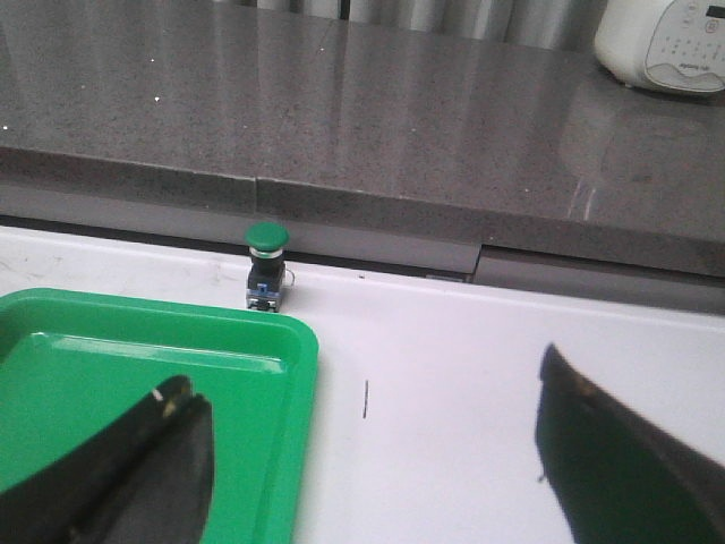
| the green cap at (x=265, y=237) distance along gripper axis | 35.8 cm. |
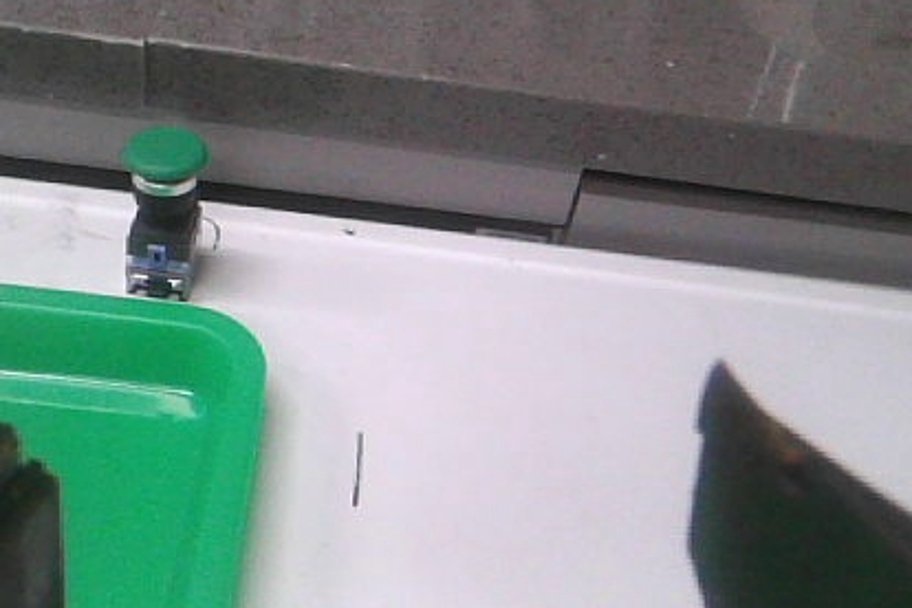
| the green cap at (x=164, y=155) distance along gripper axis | 35.9 cm. |
